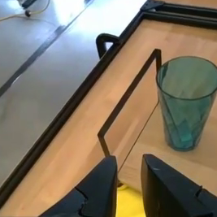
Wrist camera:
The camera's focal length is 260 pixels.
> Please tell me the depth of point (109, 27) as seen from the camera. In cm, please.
261.3 cm
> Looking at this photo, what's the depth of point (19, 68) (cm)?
234.8 cm
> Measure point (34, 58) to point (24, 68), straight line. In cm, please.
13.3 cm
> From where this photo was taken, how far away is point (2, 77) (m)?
2.281 m
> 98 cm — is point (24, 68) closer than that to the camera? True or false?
false
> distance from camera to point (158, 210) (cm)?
7.5 cm
